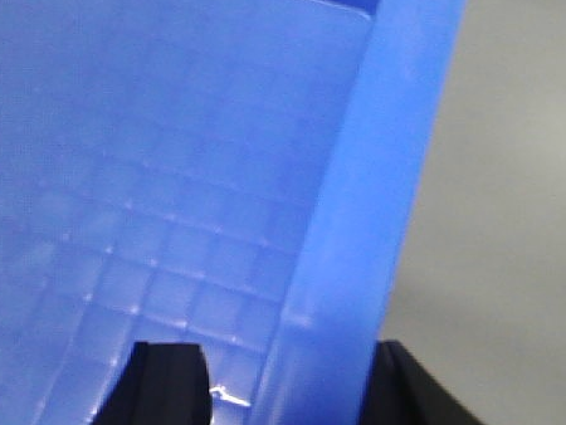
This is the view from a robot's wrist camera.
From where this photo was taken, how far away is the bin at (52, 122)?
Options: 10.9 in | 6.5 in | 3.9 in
10.9 in

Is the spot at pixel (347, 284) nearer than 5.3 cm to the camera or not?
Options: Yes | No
No

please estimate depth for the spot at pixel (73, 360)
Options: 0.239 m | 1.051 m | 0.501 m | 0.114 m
0.239 m

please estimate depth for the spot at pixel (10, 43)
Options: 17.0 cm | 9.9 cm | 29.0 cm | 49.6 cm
29.0 cm

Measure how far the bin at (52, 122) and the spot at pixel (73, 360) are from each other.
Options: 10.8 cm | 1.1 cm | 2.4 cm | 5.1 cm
10.8 cm

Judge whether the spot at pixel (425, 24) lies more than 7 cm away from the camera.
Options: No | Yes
Yes

